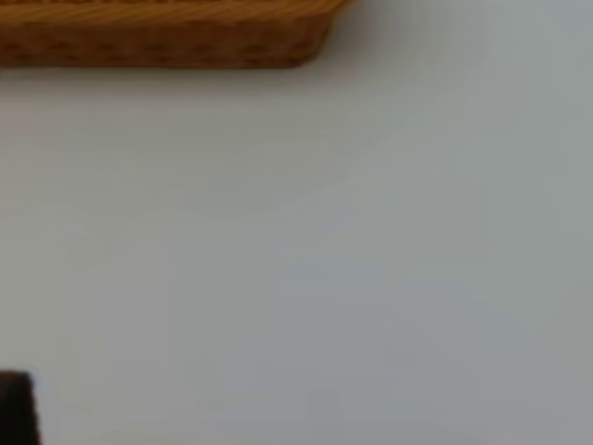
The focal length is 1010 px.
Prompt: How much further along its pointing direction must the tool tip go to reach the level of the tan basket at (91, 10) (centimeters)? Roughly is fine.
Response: 37 cm.

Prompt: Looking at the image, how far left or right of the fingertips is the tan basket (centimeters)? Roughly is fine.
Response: Left 14 cm.

